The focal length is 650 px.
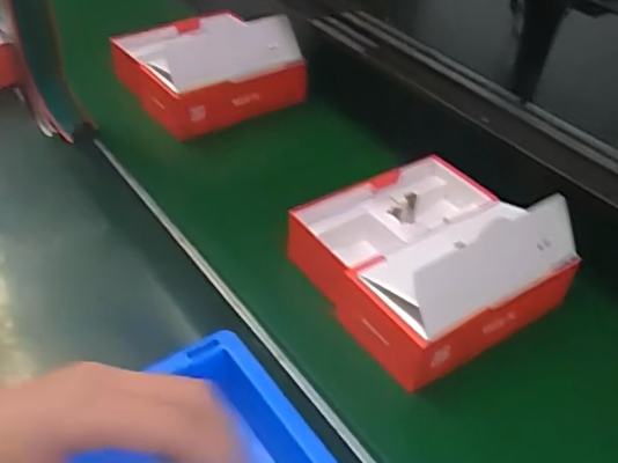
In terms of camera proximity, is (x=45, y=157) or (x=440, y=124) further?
(x=440, y=124)

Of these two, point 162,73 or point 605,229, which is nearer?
point 605,229

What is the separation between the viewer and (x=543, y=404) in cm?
50.9

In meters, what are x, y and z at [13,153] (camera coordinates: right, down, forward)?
(-0.328, -0.087, 0.724)

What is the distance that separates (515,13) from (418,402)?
1059mm

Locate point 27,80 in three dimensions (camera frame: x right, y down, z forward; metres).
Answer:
(-0.334, -0.179, 0.774)

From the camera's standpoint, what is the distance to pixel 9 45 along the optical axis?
780mm

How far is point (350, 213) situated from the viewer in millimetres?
602

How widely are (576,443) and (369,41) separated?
26.08 inches

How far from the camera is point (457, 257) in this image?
47.4cm

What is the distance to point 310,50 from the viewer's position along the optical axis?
1003 millimetres

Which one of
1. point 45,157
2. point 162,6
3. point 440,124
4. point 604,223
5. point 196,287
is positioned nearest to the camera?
point 196,287

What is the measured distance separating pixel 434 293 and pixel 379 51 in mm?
594

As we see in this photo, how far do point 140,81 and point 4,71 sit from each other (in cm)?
17.5

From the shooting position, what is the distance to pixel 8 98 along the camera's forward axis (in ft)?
2.576

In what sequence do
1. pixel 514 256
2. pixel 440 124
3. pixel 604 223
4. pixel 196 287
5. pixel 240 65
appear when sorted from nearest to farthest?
pixel 514 256 < pixel 196 287 < pixel 604 223 < pixel 240 65 < pixel 440 124

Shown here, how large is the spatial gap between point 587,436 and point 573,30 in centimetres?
91.6

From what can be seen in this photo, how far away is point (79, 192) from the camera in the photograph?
2.122ft

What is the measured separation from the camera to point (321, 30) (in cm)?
99.9

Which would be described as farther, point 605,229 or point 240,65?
point 240,65

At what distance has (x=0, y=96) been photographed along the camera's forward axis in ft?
2.588

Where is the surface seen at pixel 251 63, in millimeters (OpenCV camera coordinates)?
(-69, -204, 791)

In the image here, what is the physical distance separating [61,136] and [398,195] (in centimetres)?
38.6
